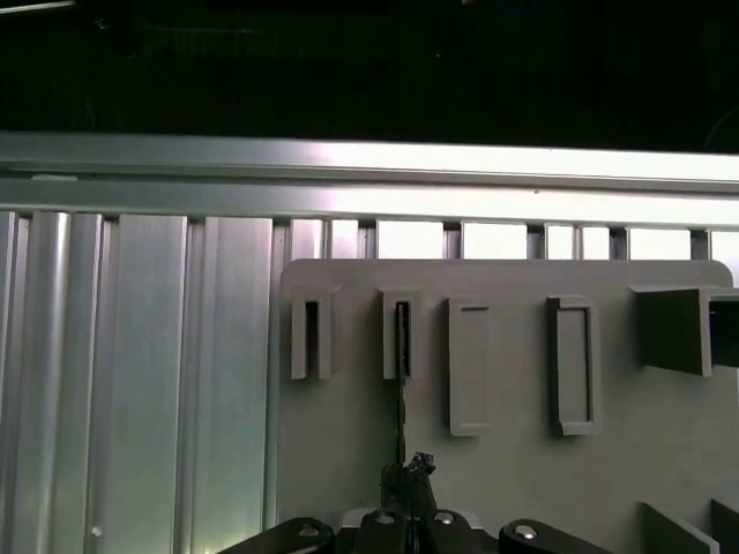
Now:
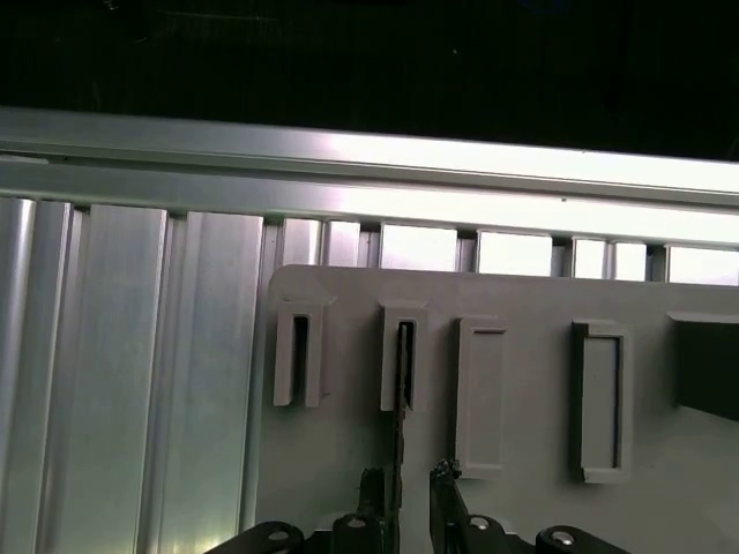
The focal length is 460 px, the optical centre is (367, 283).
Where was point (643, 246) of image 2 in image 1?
[606, 229]
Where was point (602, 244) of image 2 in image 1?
[570, 229]
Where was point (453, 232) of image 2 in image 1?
[439, 225]
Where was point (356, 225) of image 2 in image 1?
[354, 222]
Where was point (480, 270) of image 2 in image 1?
[465, 256]
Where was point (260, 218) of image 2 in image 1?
[269, 220]
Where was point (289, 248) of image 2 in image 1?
[296, 245]
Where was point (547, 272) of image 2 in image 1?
[524, 256]
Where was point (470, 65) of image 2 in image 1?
[453, 67]
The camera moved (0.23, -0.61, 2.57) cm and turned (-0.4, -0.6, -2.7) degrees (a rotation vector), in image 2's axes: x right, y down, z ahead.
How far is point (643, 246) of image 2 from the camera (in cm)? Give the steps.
Match in image 1: (606, 229)
Lens distortion: small
Corrected for the turn = (606, 229) rotated by (0.4, 0.6, 2.7) degrees = (615, 237)
Parallax in x = 615 - 643 = -28 px
Pixels from centre = 615 - 367 = 248 px
Depth = (focal length * move right - pixels from centre * move ahead) / parallax = (460 * 0.23 - 248 * 2.57) / (-28) = (105.8 - 637.36) / (-28) = -531.56 / (-28) = 19.0 cm
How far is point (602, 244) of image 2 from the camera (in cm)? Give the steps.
Match in image 1: (570, 229)
Lens distortion: small
Corrected for the turn = (570, 229) rotated by (0.4, 0.6, 2.7) degrees = (578, 235)
Parallax in x = 578 - 602 = -24 px
Pixels from centre = 578 - 367 = 211 px
Depth = (focal length * move right - pixels from centre * move ahead) / parallax = (460 * 0.23 - 211 * 2.57) / (-24) = (105.8 - 542.27) / (-24) = -436.47 / (-24) = 18.2 cm
